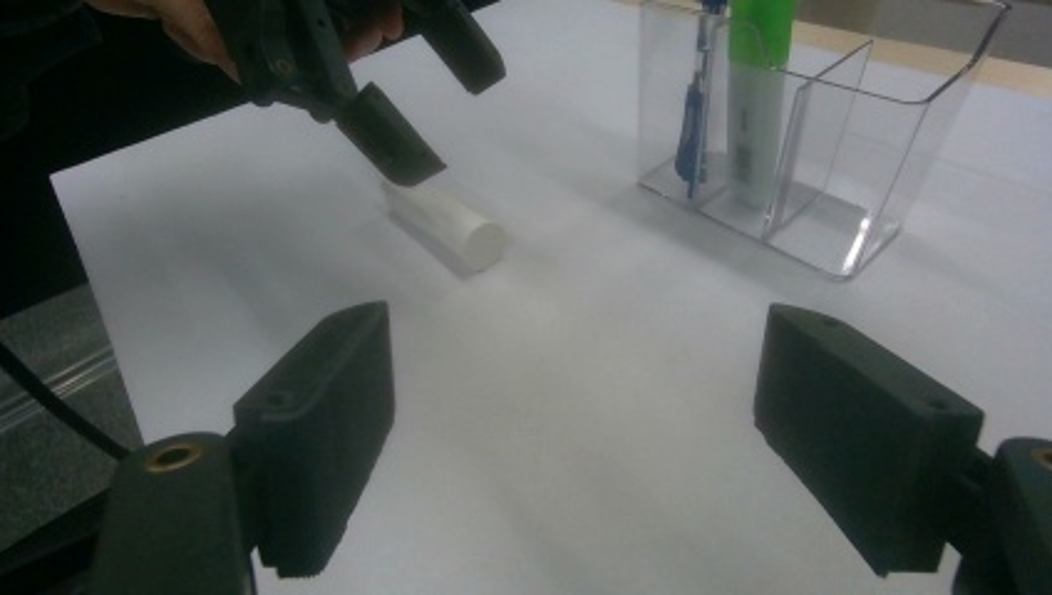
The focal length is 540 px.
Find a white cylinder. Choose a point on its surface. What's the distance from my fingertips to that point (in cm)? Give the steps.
Where the fingertips would meet: at (567, 329), depth ≈ 11.2 cm
White cylinder: at (427, 207), depth ≈ 28.6 cm
Ahead = object depth − fingertip depth = 28.6 − 11.2 = 17.4 cm
Right of the fingertips ≈ -6.0 cm
Down from the fingertips ≈ -5.4 cm
Distance = √(ahead² + right² + down²) = √(17.4² + (-6.0)² + (-5.4)²) = 19.2 cm
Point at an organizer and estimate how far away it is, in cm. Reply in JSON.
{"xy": [822, 127], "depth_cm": 20.8}
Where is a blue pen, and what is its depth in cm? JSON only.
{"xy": [703, 90], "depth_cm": 24.2}
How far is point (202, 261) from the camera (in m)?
0.309
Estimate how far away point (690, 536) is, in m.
0.175
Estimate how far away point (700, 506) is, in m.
0.181
